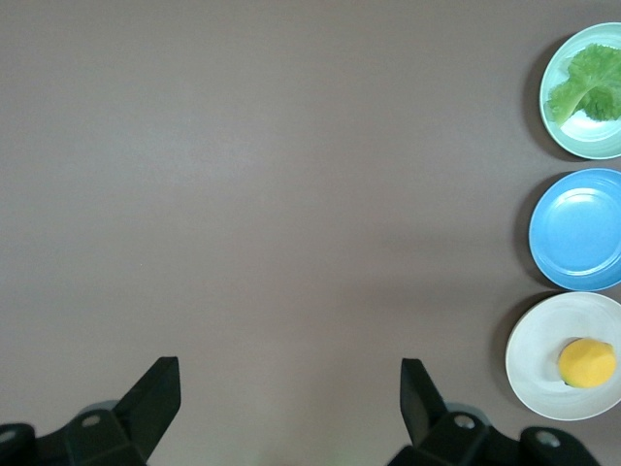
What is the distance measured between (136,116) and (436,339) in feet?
2.034

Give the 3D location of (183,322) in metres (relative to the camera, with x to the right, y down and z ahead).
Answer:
(-0.222, 0.147, 0.643)

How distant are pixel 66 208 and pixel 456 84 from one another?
66.6 centimetres

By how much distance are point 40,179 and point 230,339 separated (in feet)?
1.347

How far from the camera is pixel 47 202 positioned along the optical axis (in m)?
0.618

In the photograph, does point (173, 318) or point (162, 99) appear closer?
point (162, 99)

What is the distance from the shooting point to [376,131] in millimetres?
601

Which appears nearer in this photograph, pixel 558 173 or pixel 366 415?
pixel 558 173

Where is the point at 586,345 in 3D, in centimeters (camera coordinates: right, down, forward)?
(44.5, 17.6, 60.8)

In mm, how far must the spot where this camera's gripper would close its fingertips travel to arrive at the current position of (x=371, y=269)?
477

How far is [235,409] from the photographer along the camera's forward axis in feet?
2.176

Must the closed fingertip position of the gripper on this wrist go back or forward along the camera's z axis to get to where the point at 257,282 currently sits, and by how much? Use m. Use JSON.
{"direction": "forward", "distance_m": 0.469}

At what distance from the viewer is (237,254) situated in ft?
2.058

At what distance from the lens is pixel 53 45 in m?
0.587

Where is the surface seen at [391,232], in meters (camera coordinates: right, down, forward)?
(0.129, -0.008, 0.621)

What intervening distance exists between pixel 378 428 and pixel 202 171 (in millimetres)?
540

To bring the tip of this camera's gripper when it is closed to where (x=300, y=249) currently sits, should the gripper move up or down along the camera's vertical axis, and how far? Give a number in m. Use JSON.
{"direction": "up", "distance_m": 0.041}

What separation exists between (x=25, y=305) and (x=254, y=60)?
56.6 centimetres

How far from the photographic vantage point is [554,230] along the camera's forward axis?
1.999 feet

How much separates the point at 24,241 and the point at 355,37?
0.638 metres

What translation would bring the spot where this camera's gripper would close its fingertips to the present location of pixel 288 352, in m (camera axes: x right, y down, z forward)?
(-0.033, 0.137, 0.485)

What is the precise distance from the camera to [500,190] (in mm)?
613

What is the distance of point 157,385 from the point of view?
129 mm

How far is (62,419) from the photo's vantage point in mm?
667
